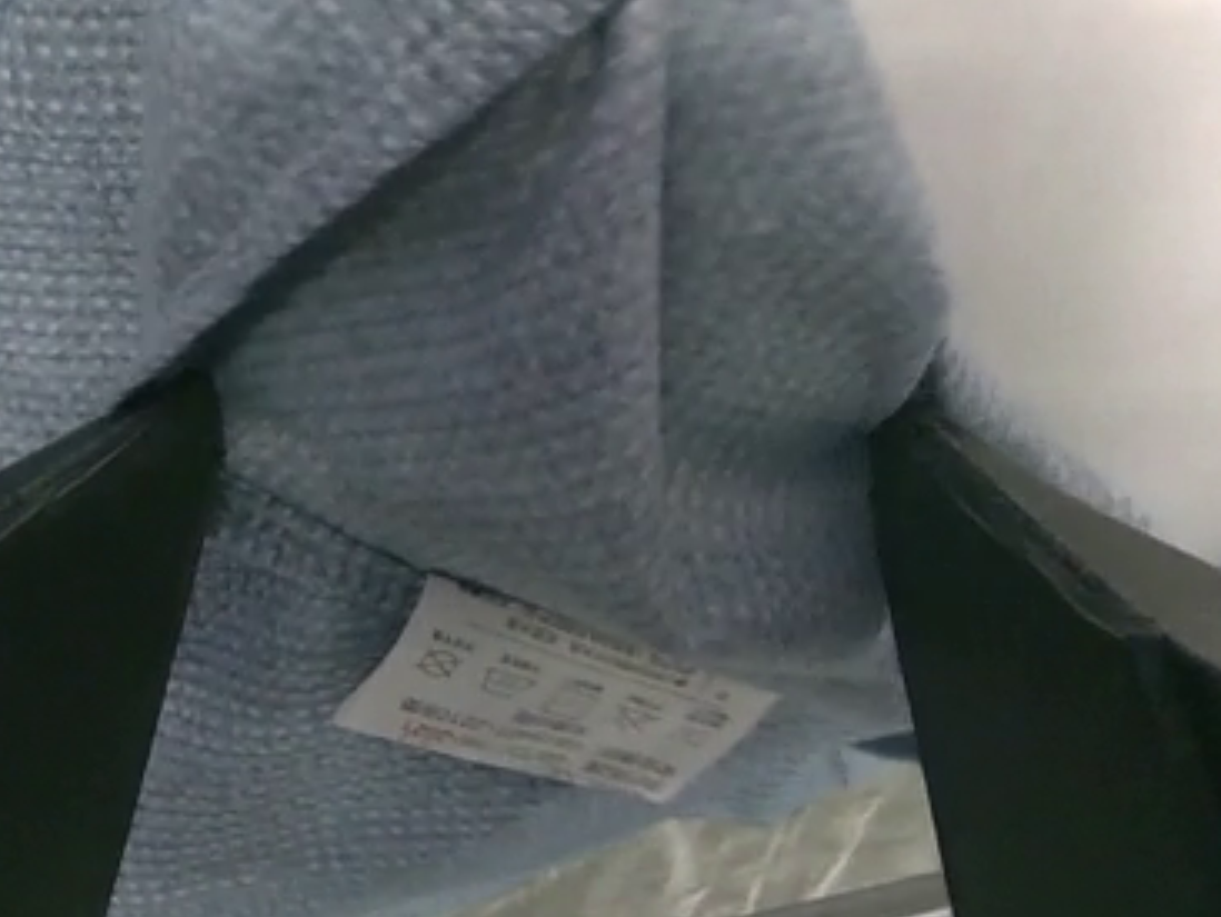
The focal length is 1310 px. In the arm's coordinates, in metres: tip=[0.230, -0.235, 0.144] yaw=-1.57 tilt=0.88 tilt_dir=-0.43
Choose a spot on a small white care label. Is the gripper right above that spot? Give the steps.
Small white care label: at (558, 685)
Spot straight below the gripper: (540, 420)
Offset right in the picture ≈ 0.006 m
Offset up in the picture ≈ -0.035 m
Picture right, in the arm's axes = (cos(yaw), sin(yaw)) = (cos(-1.57), sin(-1.57)) = (0.001, -1.000)
Picture up, in the arm's axes = (-sin(yaw), cos(yaw)) = (1.000, 0.001)
Move = offset right × picture right + offset up × picture up = 0.006 × (0.001, -1.000) + (-0.035) × (1.000, 0.001) = (-0.035, -0.006) m
Goal = tip + move = (0.230, -0.235) + (-0.035, -0.006) = (0.195, -0.241) m
Distance to move = √((-0.035)² + (-0.006)²) = 0.036 m
Lined up (within 0.02 m)? 0.036 ≥ 0.02, so no
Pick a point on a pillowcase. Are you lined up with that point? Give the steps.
Pillowcase: at (528, 328)
Spot straight below the gripper: (540, 420)
Offset right in the picture ≈ -0.011 m
Offset up in the picture ≈ 0.015 m
Picture right, in the arm's axes = (cos(yaw), sin(yaw)) = (cos(-1.57), sin(-1.57)) = (0.001, -1.000)
Picture up, in the arm's axes = (-sin(yaw), cos(yaw)) = (1.000, 0.001)
Move = offset right × picture right + offset up × picture up = -0.011 × (0.001, -1.000) + 0.015 × (1.000, 0.001) = (0.015, 0.011) m
Goal = tip + move = (0.230, -0.235) + (0.015, 0.011) = (0.245, -0.224) m
Distance to move = √(0.015² + 0.011²) = 0.019 m
Lined up (within 0.02 m)? 0.019 < 0.02, so yes
